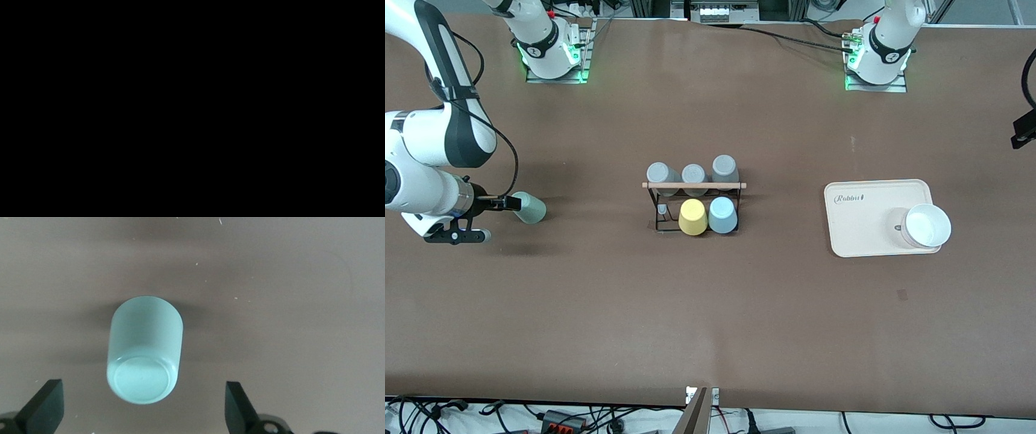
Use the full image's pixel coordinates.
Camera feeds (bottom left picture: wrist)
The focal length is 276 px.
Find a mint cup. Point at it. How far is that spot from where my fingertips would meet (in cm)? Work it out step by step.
Where the fingertips would meet: pixel (147, 387), depth ≈ 16.4 cm
Mint cup: pixel (145, 350), depth ≈ 21.1 cm
Ahead = object depth − fingertip depth = 21.1 − 16.4 = 4.7 cm
Right of the fingertips ≈ -0.5 cm
Down from the fingertips ≈ -1.2 cm
Distance = √(ahead² + right² + down²) = √(4.7² + (-0.5)² + (-1.2)²) = 4.9 cm
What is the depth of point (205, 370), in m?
0.316
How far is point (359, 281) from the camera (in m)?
0.279
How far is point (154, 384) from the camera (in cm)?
21.9
